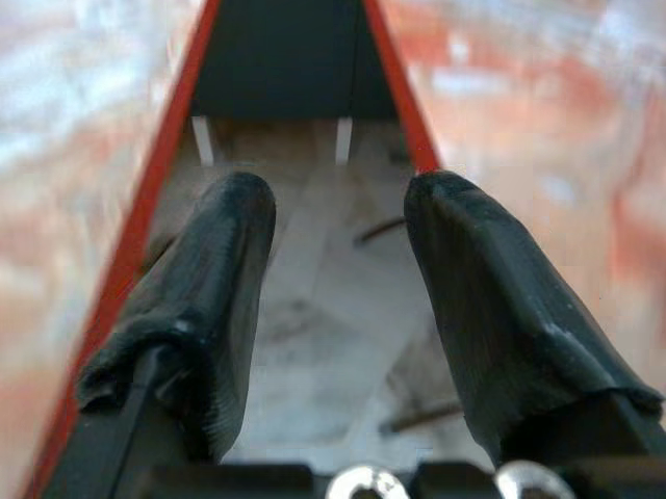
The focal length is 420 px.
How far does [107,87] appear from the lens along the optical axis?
198mm

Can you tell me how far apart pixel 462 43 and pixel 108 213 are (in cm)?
18.9

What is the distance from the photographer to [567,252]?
0.125m

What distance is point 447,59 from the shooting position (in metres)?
0.205

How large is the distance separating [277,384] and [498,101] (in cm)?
85.7

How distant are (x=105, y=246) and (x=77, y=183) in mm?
36

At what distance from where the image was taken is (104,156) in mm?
167

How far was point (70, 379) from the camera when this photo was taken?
0.370 ft

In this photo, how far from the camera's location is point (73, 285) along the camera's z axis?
12.7 centimetres

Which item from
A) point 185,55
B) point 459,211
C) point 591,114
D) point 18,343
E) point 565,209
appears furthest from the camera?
point 185,55

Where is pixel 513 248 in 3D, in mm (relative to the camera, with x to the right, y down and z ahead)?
(28, 1, 63)

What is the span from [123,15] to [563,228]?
0.269 m

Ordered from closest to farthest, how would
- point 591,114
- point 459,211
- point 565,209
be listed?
point 459,211 < point 565,209 < point 591,114

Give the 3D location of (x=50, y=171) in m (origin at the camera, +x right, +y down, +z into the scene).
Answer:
(-0.108, -0.028, 0.160)

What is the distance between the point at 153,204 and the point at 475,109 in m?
0.142

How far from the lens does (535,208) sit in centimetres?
13.9

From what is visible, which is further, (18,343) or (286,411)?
(286,411)

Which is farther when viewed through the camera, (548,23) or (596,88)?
(548,23)

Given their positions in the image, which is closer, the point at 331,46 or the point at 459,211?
the point at 459,211

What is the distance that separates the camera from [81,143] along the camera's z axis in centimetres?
17.1

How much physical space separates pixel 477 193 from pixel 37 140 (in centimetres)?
17.8

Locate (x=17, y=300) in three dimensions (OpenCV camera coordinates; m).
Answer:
(-0.093, 0.017, 0.123)

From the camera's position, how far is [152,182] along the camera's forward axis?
0.173 m
